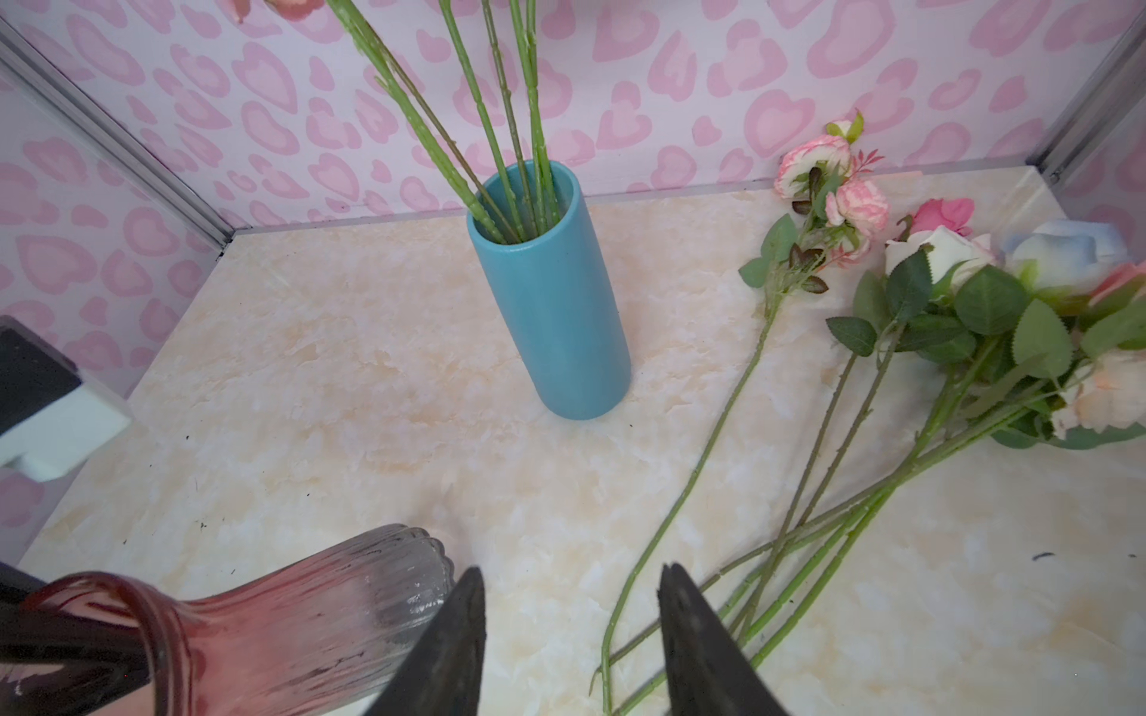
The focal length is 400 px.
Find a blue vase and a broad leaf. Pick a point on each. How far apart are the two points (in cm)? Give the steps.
Blue vase: pixel (547, 277), depth ≈ 23.6 cm
Broad leaf: pixel (909, 281), depth ≈ 33.7 cm
Gap across the image ≈ 29.9 cm
Depth gap = 33.7 - 23.6 = 10.1 cm
Distance = sqrt(gap across the image^2 + depth gap^2) = sqrt(29.9^2 + 10.1^2) = 31.6 cm
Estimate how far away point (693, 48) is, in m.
0.418
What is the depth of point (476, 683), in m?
0.085
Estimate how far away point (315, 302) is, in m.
0.563
